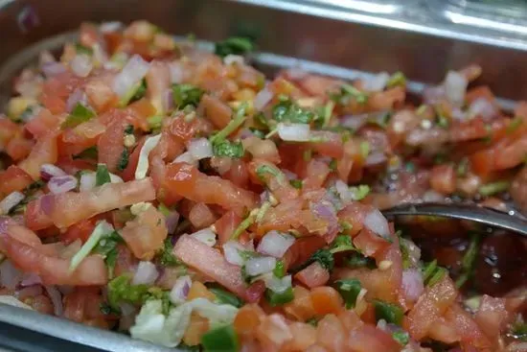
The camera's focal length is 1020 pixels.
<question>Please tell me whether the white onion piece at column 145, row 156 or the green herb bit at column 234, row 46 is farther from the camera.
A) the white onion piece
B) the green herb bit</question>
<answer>B</answer>
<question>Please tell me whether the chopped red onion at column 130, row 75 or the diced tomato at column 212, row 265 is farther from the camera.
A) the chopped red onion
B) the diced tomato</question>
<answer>A</answer>
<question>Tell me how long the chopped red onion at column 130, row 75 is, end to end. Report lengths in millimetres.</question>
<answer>18mm.</answer>
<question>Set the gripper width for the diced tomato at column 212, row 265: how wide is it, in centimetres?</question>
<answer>0.9cm.</answer>
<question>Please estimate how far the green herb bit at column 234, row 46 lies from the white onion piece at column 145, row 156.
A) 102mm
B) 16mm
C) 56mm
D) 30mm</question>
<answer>A</answer>
